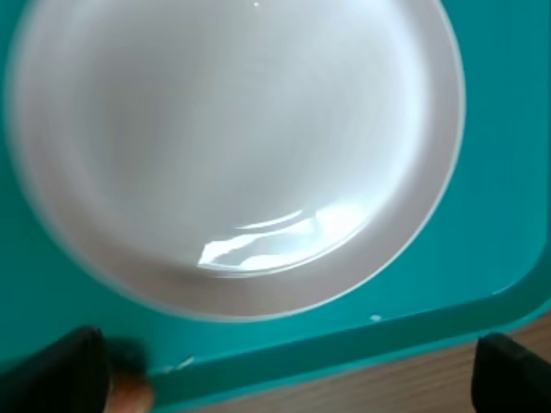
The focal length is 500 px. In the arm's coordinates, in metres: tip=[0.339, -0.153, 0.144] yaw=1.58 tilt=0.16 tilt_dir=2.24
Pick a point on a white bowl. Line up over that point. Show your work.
White bowl: at (238, 103)
Spot straight below the gripper: (250, 140)
Error right in the picture ≈ -0.005 m
Error up in the picture ≈ 0.017 m
Picture right, in the arm's axes = (cos(yaw), sin(yaw)) = (cos(1.58), sin(1.58)) = (-0.009, 1.000)
Picture up, in the arm's axes = (-sin(yaw), cos(yaw)) = (-1.000, -0.009)
Move = error right · picture right + error up · picture up = -0.005 · (-0.009, 1.000) + 0.017 · (-1.000, -0.009) = (-0.017, -0.005) m
New position = tip + move = (0.339, -0.153) + (-0.017, -0.005) = (0.322, -0.158) m
Length of the move = √((-0.017)² + (-0.005)²) = 0.018 m
Lined up before moving (within 0.02 m)? 0.018 < 0.02, so yes
